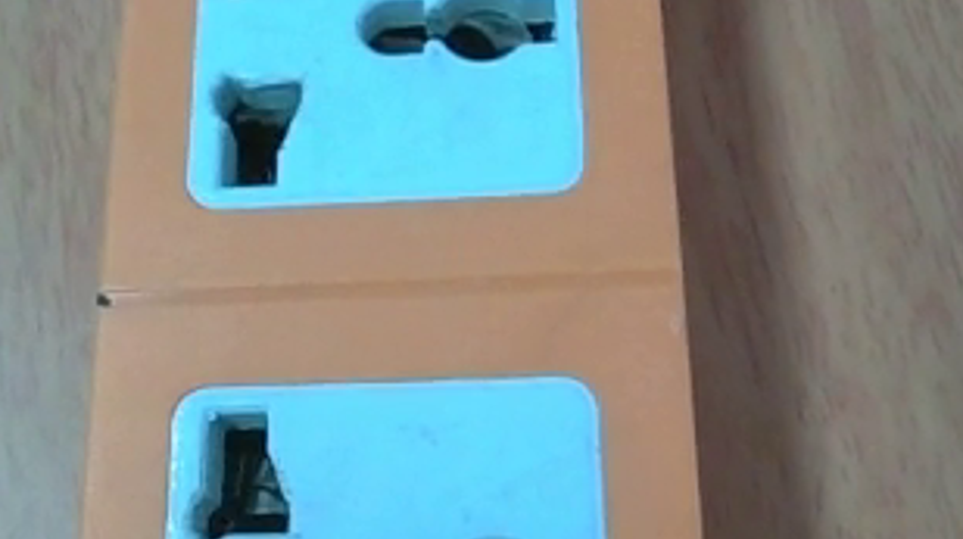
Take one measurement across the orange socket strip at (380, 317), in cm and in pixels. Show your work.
Real size ≈ 4.7 cm
Opposite edges: (101, 317), (684, 317)
Size in the image = 684 - 101 = 583 px
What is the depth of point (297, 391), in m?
0.097
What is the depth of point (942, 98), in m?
0.134
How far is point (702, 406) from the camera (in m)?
0.125
